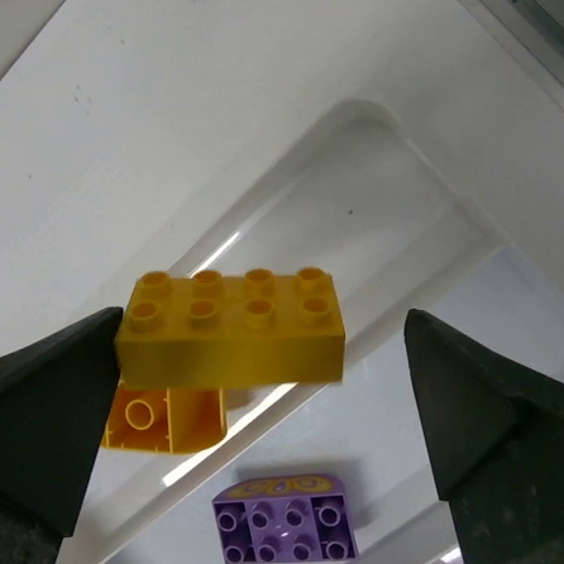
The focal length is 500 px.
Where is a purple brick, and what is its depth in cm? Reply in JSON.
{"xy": [285, 520], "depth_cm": 21.7}
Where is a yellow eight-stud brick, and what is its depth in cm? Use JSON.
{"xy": [234, 324], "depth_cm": 13.7}
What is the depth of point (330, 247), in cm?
22.6
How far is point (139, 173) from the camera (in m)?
0.24
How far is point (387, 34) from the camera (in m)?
0.21
